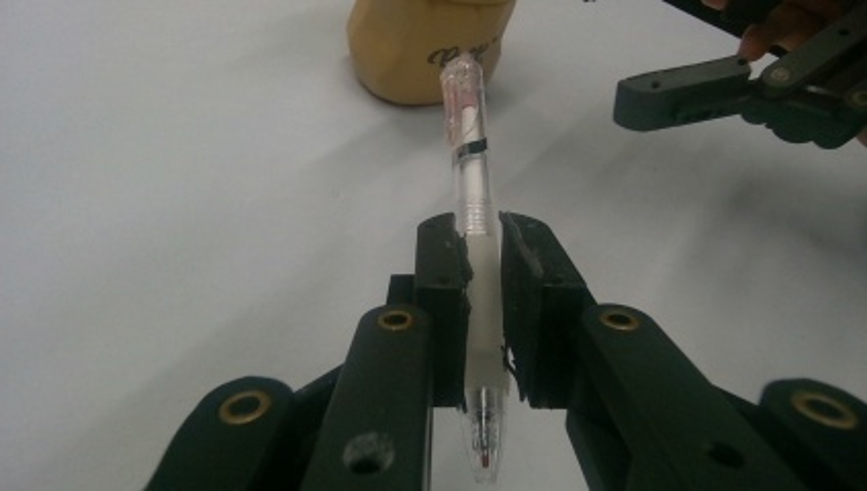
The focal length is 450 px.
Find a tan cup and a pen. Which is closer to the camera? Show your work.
Tan cup: at (407, 35), depth: about 20.9 cm
Pen: at (485, 377), depth: about 8.6 cm
Comparison: 8.6 < 20.9
Closer to the camera: pen
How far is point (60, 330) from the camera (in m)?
0.139
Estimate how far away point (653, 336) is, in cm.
6.9
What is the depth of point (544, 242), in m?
0.091
